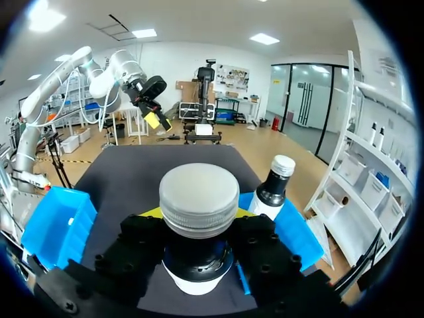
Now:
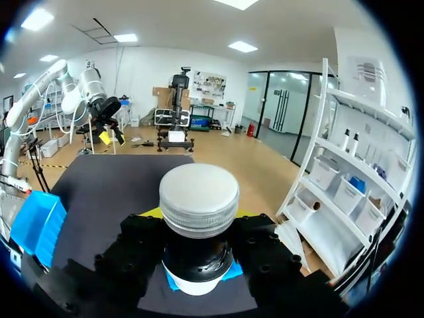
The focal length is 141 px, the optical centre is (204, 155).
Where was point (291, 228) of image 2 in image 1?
[319, 224]
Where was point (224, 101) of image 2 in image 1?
[248, 94]
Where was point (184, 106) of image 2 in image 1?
[210, 100]
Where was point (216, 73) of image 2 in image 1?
[239, 66]
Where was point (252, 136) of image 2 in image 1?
[277, 129]
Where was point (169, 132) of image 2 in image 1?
[196, 125]
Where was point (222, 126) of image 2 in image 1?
[247, 119]
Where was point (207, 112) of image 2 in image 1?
[231, 105]
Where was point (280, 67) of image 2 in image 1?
[303, 60]
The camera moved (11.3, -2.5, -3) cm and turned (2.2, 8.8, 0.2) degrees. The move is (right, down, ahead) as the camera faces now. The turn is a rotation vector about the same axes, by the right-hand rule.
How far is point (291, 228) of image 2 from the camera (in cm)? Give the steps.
In image 1: (319, 224)
Lens distortion: too large to triangulate
Depth by eye ≈ 106.2 cm
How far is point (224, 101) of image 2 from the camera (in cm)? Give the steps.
In image 1: (248, 94)
Lens distortion: too large to triangulate
Depth by eye ≈ 458.0 cm
